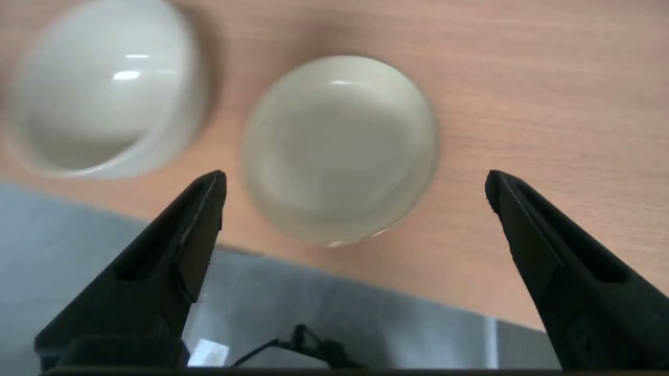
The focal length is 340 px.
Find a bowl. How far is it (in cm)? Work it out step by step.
Pixel: (340, 151)
Edge pixels: (269, 219), (409, 79)
Span in the image = √((409 − 269)² + (219 − 79)²) = 198 px
Physical span ≈ 15.5 cm
Depth = focal length × physical span ÷ span in the image = 340 × 15.5 ÷ 198 = 26.6 cm
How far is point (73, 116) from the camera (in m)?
0.30
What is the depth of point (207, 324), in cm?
104.2
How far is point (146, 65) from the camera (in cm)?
32.4
